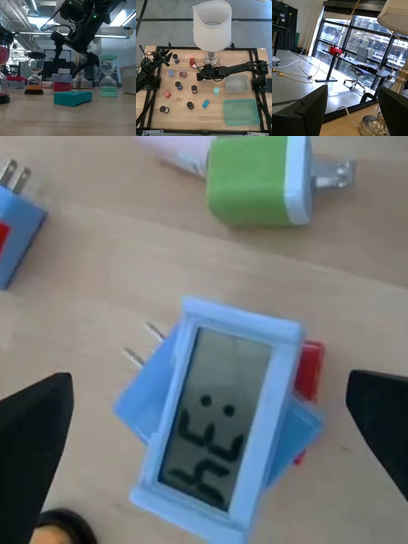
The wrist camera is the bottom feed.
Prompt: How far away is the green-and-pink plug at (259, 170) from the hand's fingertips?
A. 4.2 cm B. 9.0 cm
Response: B

